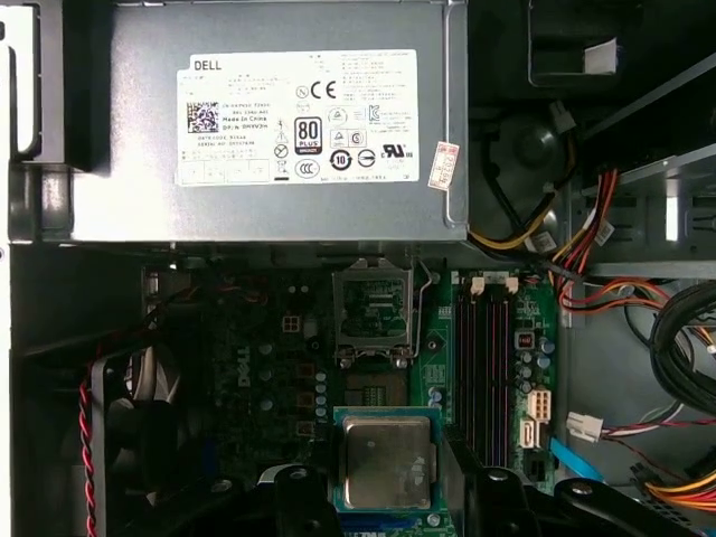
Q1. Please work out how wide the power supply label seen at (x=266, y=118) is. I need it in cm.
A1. ~4.2cm

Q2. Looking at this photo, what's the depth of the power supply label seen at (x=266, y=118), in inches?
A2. ~5.6in

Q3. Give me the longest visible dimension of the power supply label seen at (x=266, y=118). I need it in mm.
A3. ~77mm

